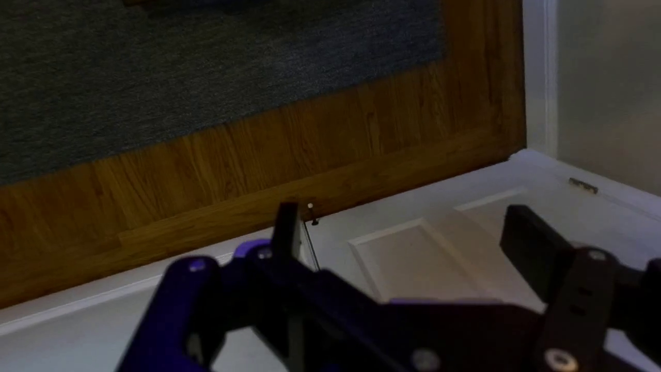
**Question:** Where along the depth axis is the spot at pixel x=54, y=268, counting from the camera?
1) 1.23 meters
2) 2.63 meters
**Answer:** 1) 1.23 meters

**Question:** What's the range from the camera to the spot at pixel x=354, y=259?
1) 1.07 meters
2) 2.17 meters
**Answer:** 1) 1.07 meters

**Question:** I want to know how far the spot at pixel x=19, y=72 is from the camera.
1) 1.02 meters
2) 0.72 meters
**Answer:** 1) 1.02 meters

**Question:** Quick sanity check: the spot at pixel x=530, y=146 more than 3 meters out from the camera?
1) Yes
2) No
**Answer:** 2) No

**Question:** Measure how far the spot at pixel x=316, y=59 and the spot at pixel x=19, y=72 are from each other.
1) 0.81 meters
2) 1.55 meters
3) 0.42 meters
**Answer:** 1) 0.81 meters

